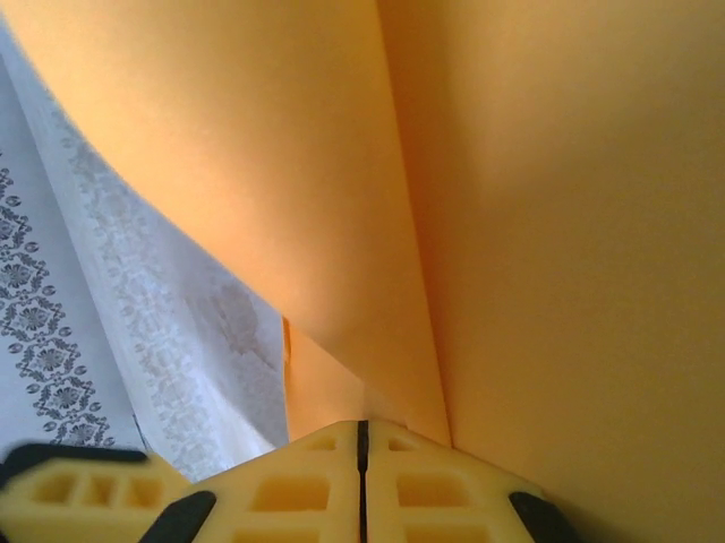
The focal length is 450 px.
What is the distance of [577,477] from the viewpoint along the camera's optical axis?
0.061 metres

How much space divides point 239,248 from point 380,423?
1.72 inches

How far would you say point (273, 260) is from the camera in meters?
0.084

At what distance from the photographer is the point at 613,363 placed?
5.3 centimetres

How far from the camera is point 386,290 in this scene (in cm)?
7.9

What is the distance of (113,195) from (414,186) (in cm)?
23.3

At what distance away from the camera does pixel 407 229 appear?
74mm

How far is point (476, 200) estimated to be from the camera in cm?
6.1

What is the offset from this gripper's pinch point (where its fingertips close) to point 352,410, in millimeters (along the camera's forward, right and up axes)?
(5, -3, 6)

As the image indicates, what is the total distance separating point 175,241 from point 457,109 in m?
0.148

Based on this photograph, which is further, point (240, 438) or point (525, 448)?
point (240, 438)

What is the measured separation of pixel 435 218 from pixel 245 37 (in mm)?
40

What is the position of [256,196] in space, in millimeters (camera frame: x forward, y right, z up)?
(79, -19, 14)

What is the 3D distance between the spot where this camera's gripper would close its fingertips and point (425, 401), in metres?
0.019

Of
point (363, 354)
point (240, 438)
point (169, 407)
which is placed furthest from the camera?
point (169, 407)

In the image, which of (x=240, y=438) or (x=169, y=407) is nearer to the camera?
(x=240, y=438)

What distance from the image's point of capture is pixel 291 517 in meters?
0.059

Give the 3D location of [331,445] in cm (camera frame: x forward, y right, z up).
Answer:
(8.1, -0.6, -3.1)

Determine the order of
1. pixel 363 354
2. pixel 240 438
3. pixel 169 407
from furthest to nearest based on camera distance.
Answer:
1. pixel 169 407
2. pixel 240 438
3. pixel 363 354

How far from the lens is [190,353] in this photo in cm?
22.2

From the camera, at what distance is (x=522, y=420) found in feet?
0.218

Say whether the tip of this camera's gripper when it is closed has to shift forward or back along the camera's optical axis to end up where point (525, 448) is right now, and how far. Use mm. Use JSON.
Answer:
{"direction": "back", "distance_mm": 26}

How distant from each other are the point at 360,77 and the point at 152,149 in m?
0.041

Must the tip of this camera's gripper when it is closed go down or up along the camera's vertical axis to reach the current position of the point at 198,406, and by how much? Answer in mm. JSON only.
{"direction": "down", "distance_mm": 39}

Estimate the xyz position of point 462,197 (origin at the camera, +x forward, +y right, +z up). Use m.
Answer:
(0.063, 0.014, 0.011)

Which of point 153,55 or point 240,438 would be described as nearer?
point 153,55

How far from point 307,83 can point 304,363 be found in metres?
0.066
